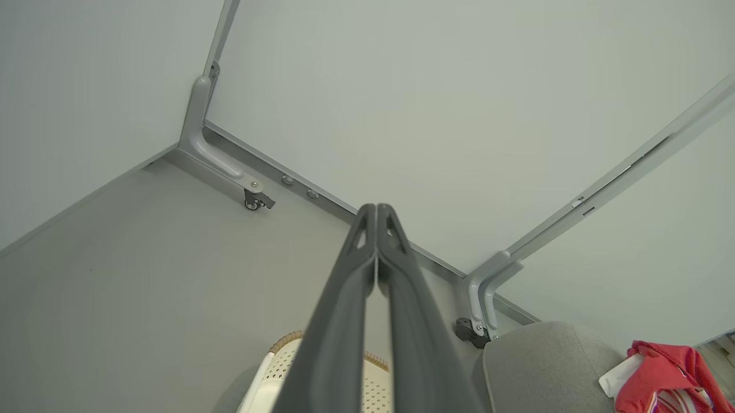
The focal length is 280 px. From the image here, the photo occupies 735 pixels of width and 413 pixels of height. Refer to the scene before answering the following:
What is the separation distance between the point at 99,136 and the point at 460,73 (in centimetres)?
66.2

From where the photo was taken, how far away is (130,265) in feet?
1.607

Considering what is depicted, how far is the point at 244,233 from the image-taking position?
26.28 inches

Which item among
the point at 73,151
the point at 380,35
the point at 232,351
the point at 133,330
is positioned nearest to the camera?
the point at 73,151

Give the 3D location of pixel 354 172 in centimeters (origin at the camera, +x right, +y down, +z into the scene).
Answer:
(-3.7, -7.1, 78.0)

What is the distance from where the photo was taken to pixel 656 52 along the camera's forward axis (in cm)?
54.4

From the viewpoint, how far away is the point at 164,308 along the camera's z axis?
476 mm

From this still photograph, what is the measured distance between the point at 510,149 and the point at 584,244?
421 millimetres

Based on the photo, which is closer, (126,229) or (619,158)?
(126,229)

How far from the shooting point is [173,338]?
1.492ft

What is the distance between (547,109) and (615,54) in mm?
160

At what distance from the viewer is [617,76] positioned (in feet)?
1.903

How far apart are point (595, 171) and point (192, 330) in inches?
37.90

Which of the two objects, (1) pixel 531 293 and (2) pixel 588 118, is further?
(1) pixel 531 293

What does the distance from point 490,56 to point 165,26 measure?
0.588 meters

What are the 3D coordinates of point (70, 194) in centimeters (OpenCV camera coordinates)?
(-45.1, -0.6, 40.5)

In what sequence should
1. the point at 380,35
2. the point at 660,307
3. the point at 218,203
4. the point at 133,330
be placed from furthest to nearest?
the point at 660,307 → the point at 218,203 → the point at 380,35 → the point at 133,330

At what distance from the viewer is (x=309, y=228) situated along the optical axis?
31.45 inches

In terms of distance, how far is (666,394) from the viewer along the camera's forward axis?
1.407 ft

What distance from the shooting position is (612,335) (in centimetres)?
104.4

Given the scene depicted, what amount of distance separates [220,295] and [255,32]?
56.0 cm

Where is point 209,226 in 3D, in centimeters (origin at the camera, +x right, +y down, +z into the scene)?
(-35.6, 6.3, 62.9)

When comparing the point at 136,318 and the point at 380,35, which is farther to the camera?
the point at 380,35
